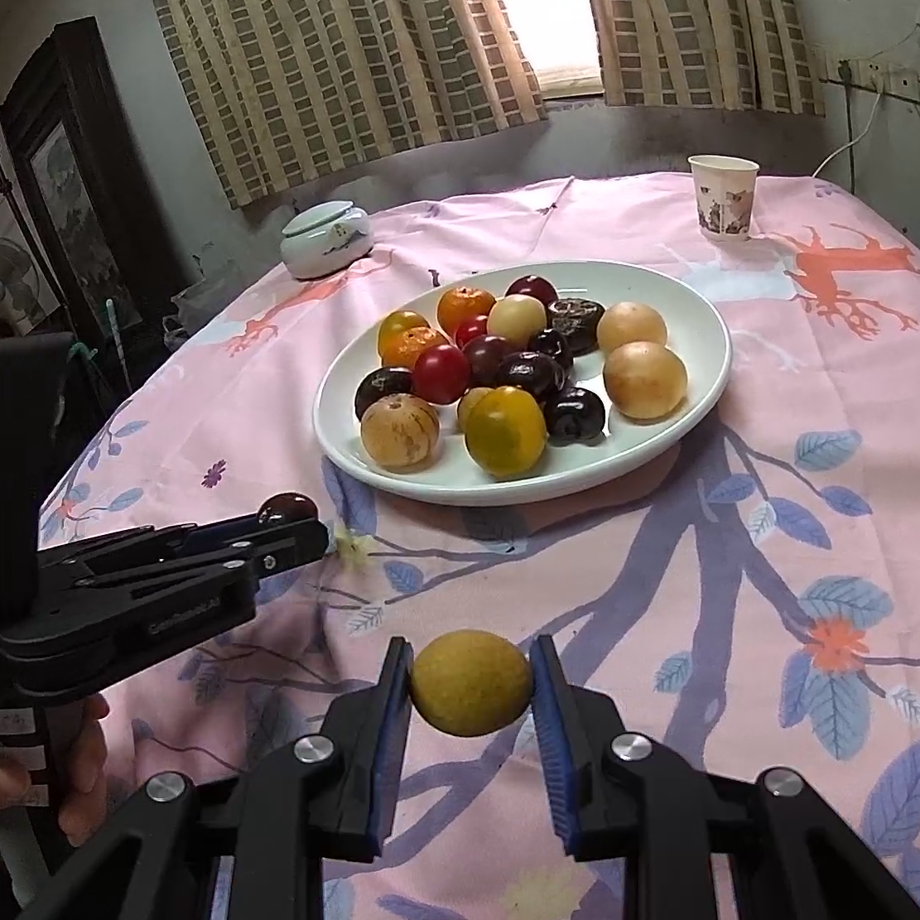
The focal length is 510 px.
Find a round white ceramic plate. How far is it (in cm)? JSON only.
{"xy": [699, 335], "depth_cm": 26.9}
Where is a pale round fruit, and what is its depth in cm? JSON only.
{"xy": [469, 679], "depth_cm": 10.5}
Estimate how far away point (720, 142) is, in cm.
79.8
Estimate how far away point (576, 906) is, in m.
0.123
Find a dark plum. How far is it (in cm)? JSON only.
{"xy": [575, 414], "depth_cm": 24.3}
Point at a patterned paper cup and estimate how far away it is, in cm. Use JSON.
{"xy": [722, 182], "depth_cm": 35.5}
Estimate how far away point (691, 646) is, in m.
0.176
